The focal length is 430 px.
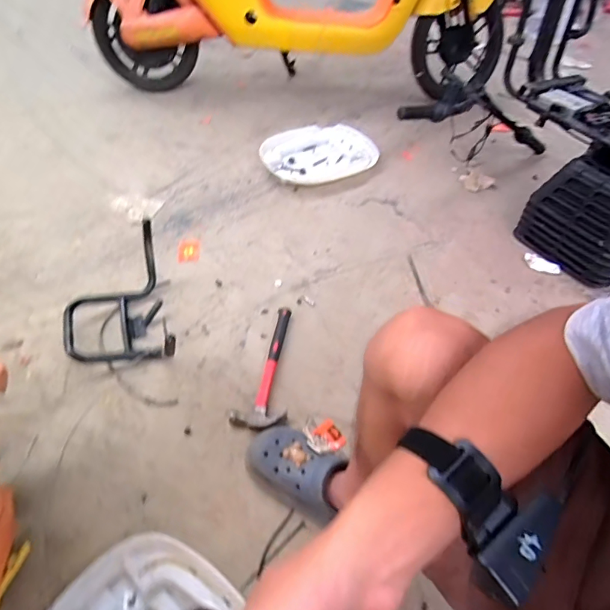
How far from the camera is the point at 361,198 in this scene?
1223 mm

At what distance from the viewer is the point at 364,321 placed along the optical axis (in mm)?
950

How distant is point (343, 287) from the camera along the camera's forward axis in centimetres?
100.8

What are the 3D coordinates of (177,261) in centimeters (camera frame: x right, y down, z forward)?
(-31.1, -10.7, 103.9)

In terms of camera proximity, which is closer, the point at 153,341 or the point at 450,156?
the point at 153,341

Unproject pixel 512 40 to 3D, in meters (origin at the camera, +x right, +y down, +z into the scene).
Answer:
(0.487, -0.623, 1.010)

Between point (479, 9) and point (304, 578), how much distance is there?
1.77m

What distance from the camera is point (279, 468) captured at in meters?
0.69

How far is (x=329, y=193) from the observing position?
48.86 inches

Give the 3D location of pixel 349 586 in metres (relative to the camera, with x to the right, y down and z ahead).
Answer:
(0.025, 0.159, 0.252)

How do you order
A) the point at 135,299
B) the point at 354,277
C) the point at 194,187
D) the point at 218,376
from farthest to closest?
the point at 194,187, the point at 354,277, the point at 135,299, the point at 218,376

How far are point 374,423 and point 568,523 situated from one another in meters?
0.18

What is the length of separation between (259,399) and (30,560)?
41.7cm

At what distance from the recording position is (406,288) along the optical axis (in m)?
1.02

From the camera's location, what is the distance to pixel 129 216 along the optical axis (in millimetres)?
1123

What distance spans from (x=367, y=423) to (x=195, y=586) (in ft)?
1.22

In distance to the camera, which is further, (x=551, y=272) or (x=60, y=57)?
(x=60, y=57)

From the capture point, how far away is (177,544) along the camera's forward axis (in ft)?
2.05

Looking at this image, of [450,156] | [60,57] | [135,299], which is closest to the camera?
[135,299]

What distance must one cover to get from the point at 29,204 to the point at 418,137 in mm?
1193

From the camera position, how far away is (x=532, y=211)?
1.05m

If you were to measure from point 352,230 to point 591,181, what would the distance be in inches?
21.23
